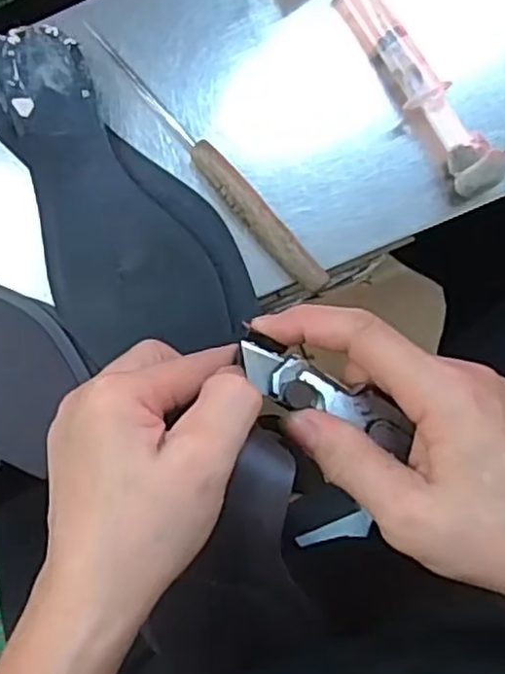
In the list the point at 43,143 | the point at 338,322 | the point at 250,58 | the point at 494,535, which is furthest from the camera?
the point at 250,58

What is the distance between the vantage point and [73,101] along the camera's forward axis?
0.356m

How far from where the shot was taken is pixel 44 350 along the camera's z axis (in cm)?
37.2

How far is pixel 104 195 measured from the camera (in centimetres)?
36.3

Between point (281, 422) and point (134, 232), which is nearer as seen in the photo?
point (281, 422)

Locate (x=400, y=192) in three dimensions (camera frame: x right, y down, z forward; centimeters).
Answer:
(7.8, -7.8, 37.9)

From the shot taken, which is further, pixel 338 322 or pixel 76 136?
pixel 76 136

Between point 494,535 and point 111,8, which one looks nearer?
point 494,535

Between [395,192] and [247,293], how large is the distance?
0.314 feet

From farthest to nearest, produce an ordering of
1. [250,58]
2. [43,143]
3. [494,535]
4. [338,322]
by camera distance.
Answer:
[250,58] → [43,143] → [338,322] → [494,535]

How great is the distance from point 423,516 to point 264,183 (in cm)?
19.8

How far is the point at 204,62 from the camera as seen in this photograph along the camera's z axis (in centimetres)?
38.8

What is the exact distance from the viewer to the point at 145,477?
0.244 meters

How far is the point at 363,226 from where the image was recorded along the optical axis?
0.377 metres

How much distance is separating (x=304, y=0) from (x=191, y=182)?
124mm

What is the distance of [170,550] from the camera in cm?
24.4

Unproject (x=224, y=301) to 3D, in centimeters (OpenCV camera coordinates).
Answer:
(-1.5, -1.9, 37.3)

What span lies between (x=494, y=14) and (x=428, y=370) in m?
0.229

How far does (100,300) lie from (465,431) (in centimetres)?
19.7

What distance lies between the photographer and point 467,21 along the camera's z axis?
38.4 centimetres

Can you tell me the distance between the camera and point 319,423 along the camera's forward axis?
28.6 cm

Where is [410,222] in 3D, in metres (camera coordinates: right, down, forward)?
(0.084, -0.062, 0.381)

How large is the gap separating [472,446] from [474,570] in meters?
0.043
